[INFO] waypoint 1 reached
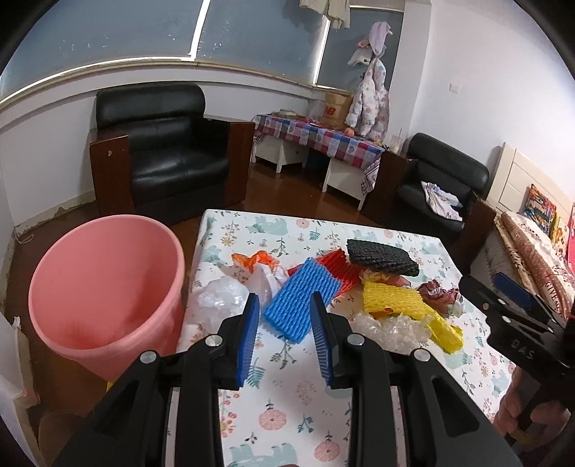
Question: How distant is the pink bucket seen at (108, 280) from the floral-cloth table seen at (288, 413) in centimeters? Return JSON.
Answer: {"estimate_cm": 34.0}

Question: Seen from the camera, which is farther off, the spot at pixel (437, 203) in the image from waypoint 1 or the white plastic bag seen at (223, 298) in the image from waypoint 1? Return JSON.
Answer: {"estimate": "spot at pixel (437, 203) in the image from waypoint 1"}

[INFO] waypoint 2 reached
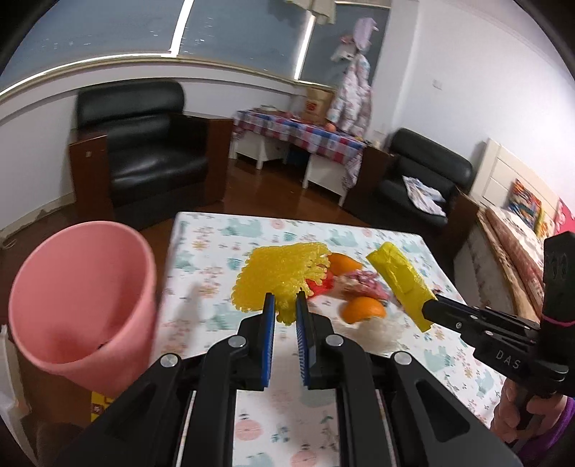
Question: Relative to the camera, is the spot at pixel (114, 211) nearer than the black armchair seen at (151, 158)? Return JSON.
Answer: {"estimate": true}

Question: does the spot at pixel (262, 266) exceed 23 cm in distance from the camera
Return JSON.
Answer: {"estimate": false}

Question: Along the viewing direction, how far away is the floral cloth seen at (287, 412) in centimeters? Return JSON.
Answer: {"estimate_cm": 15.8}

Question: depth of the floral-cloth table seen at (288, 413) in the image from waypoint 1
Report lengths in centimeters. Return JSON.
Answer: {"estimate_cm": 15.2}

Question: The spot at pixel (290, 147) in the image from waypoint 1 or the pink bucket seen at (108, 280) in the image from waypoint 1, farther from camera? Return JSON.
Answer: {"estimate": "spot at pixel (290, 147) in the image from waypoint 1"}

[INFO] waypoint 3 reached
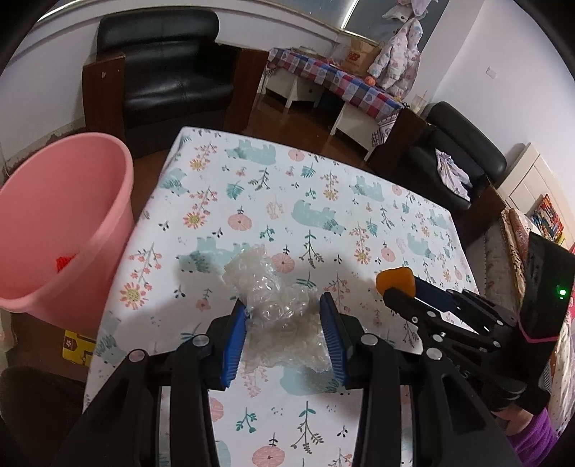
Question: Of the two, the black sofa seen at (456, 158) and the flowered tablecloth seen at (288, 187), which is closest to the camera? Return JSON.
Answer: {"estimate": "flowered tablecloth"}

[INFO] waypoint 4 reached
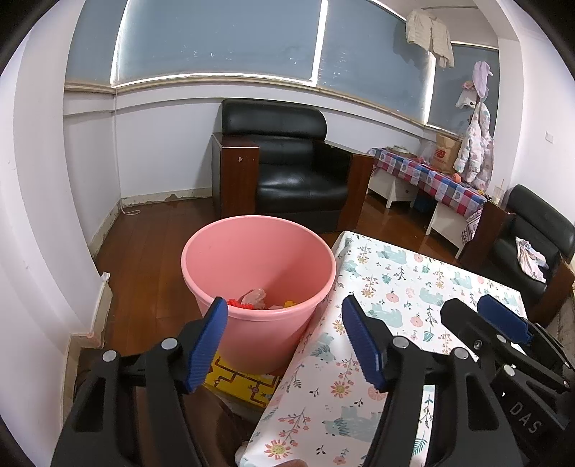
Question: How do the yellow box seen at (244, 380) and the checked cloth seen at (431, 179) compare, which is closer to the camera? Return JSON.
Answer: {"estimate": "yellow box"}

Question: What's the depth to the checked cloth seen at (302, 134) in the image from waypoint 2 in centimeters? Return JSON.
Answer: {"estimate_cm": 163.1}

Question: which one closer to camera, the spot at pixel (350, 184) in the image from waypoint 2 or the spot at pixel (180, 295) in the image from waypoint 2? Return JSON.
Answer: {"estimate": "spot at pixel (180, 295) in the image from waypoint 2"}

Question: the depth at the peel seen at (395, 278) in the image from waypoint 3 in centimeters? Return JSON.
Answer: {"estimate_cm": 17.9}

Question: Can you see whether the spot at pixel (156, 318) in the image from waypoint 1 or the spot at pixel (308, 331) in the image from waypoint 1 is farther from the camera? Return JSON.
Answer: {"estimate": "spot at pixel (308, 331) in the image from waypoint 1"}

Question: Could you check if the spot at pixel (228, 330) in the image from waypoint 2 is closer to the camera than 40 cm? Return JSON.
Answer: {"estimate": true}

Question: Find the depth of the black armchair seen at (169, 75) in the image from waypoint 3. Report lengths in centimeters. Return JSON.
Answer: {"estimate_cm": 78.7}

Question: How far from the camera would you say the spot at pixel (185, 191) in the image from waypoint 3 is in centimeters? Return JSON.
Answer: {"estimate_cm": 21.2}

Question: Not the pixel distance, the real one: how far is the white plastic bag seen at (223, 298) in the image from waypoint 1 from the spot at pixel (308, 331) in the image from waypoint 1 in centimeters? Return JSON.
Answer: {"estimate_cm": 10.2}

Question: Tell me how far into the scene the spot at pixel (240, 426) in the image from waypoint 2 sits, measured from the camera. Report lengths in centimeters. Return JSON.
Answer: {"estimate_cm": 13.8}

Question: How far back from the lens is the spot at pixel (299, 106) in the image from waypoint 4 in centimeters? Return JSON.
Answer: {"estimate_cm": 149.2}

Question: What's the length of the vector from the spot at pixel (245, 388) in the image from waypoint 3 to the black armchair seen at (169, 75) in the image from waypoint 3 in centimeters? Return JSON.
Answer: {"estimate_cm": 132.0}

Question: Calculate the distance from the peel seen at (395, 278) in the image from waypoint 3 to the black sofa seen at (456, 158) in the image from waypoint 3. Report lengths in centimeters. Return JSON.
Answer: {"estimate_cm": 178.1}

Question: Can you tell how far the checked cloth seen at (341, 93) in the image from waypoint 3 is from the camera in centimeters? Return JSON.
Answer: {"estimate_cm": 133.4}

